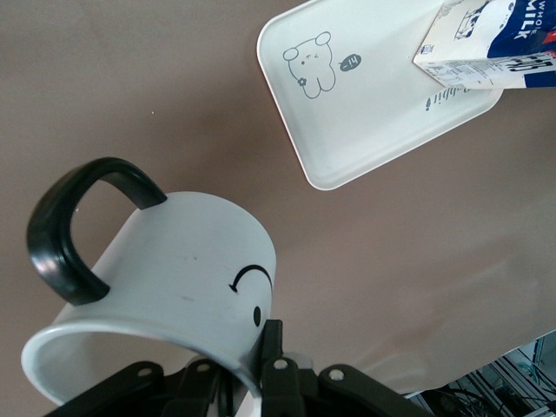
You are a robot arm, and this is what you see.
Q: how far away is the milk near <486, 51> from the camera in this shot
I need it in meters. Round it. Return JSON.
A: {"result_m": 0.31}
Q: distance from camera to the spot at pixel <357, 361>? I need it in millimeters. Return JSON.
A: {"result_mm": 657}
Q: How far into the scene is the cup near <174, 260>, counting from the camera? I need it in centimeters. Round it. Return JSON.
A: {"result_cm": 13}
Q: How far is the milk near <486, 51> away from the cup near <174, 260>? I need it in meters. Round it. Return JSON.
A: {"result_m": 0.34}
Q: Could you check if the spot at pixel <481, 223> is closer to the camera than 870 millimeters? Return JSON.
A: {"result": true}
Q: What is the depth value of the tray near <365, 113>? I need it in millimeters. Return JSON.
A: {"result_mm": 430}
